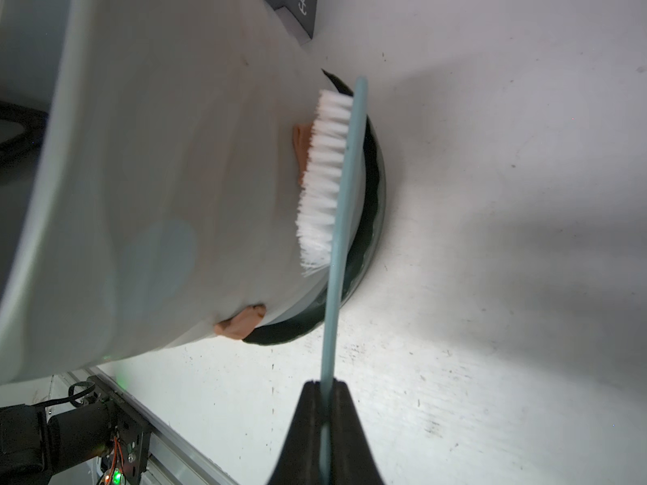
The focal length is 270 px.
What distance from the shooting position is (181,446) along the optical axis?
0.969ft

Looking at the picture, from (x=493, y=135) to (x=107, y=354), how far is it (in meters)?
0.208

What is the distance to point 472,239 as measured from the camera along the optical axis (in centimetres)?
16.3

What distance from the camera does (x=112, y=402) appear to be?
1.180ft

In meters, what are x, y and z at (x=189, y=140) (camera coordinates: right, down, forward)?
(-0.036, -0.025, 0.071)

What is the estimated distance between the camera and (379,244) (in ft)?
0.632

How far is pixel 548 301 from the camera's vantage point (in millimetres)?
143

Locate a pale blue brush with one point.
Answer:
(347, 168)

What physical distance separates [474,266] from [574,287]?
4.4 centimetres

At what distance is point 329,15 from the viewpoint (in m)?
0.235

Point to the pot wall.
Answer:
(160, 168)

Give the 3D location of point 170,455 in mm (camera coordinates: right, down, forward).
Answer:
(-174, 225, 305)

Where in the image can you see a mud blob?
(301, 144)

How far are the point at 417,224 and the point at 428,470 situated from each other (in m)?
0.139

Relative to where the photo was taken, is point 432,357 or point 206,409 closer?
point 432,357

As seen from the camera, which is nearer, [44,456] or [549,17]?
[549,17]

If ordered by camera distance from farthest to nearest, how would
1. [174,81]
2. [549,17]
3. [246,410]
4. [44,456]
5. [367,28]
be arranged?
1. [44,456]
2. [246,410]
3. [367,28]
4. [549,17]
5. [174,81]

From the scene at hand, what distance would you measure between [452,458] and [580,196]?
0.150 meters

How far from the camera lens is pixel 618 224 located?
0.132 m

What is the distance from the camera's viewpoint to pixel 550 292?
0.468ft
